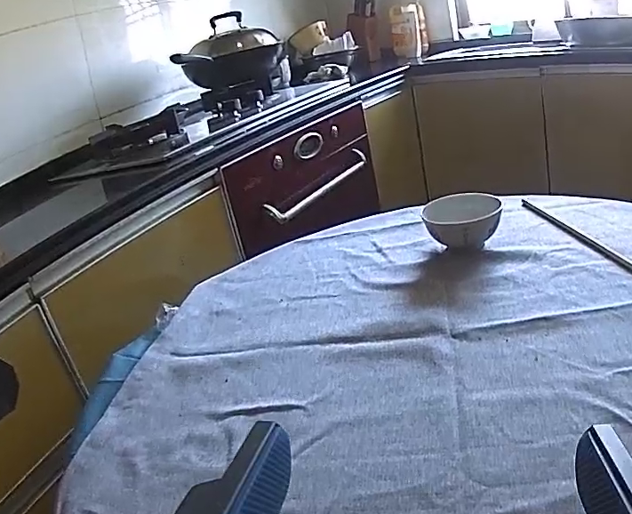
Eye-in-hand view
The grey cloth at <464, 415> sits 447 mm from the camera.
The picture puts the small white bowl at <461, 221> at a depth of 696 mm.
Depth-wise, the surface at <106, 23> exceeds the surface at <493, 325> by 798 mm.
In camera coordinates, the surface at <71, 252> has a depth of 735 mm.
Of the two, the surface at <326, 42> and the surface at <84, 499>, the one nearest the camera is the surface at <84, 499>.
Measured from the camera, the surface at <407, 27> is 2036 mm away.
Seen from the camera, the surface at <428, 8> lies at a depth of 2104 mm.
